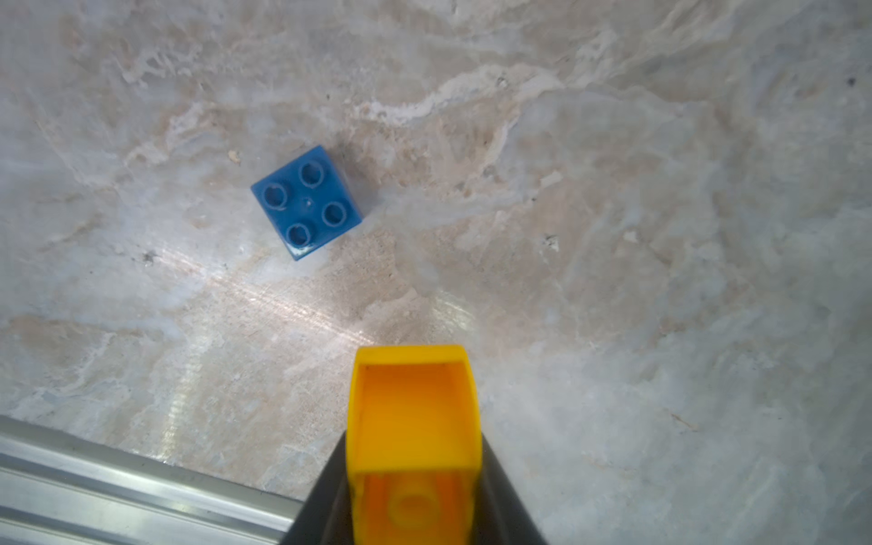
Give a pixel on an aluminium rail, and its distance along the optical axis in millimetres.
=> (117, 482), 161 millimeters
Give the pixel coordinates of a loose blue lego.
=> (307, 202)
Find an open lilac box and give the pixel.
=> No open lilac box in view, so I can't say.
